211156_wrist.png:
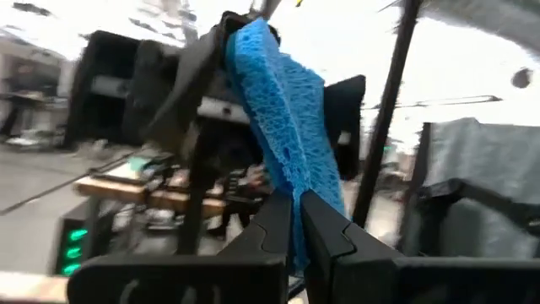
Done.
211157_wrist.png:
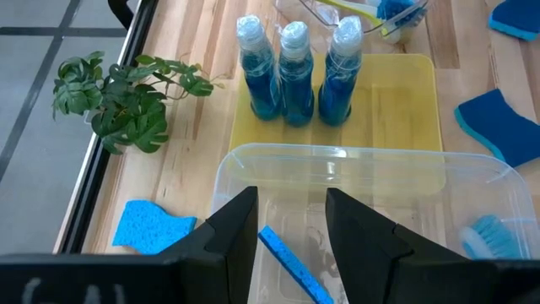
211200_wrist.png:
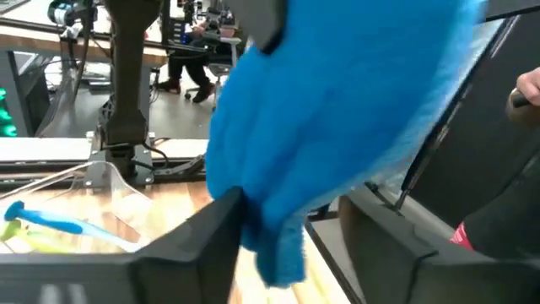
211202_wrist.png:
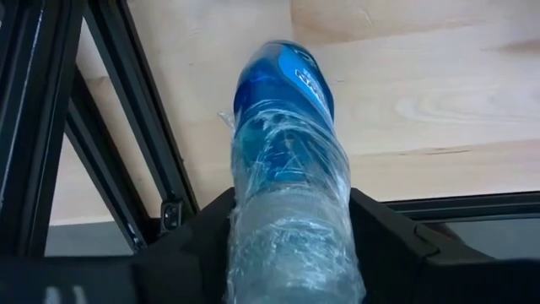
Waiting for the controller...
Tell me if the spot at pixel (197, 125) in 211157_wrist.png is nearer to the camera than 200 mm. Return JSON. {"value": false}
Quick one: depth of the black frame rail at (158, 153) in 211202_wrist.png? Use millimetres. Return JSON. {"value_mm": 218}
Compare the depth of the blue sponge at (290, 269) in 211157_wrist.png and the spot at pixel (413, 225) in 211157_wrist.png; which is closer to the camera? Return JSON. {"value": "blue sponge at (290, 269) in 211157_wrist.png"}
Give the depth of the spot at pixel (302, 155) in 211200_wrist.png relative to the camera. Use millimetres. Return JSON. {"value_mm": 76}
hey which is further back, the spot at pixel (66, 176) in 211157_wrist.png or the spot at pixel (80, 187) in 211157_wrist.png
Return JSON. {"value": "spot at pixel (66, 176) in 211157_wrist.png"}
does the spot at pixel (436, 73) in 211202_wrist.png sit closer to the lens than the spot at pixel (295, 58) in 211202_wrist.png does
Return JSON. {"value": false}
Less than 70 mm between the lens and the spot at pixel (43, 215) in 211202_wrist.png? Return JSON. {"value": false}
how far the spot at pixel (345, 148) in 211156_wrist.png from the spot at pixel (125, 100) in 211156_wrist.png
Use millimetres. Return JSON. {"value_mm": 149}
